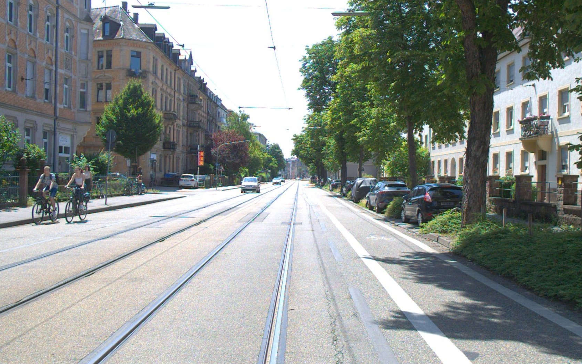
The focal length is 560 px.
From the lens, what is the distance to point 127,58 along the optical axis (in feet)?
203

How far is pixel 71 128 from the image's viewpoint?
1672 inches

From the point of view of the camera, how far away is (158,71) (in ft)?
221

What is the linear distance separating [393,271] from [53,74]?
36154 millimetres

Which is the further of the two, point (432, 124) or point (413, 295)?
point (432, 124)

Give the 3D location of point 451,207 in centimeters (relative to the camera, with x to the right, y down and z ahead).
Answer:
(485, 74, 1680)

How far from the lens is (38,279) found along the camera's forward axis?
26.2 ft

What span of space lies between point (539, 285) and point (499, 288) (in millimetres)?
560

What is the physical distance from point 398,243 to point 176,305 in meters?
8.20

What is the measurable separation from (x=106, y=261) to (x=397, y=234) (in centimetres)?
907

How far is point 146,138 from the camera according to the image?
47.7m

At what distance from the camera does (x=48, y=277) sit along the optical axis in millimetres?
8134

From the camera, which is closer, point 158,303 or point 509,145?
point 158,303

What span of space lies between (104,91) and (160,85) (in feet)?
27.4

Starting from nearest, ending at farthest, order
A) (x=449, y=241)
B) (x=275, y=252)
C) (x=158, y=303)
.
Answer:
(x=158, y=303), (x=275, y=252), (x=449, y=241)

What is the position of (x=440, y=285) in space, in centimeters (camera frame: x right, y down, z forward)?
(222, 147, 826)

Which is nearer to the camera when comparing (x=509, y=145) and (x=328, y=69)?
(x=509, y=145)

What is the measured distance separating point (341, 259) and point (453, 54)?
686 centimetres

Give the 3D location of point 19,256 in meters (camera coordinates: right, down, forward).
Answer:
(-4.92, 1.28, 10.25)

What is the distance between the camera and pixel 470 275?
922cm

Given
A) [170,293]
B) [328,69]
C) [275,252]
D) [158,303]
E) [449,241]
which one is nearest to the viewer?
[158,303]

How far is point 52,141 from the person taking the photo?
39.5 meters

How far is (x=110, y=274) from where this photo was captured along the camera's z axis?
8464 mm
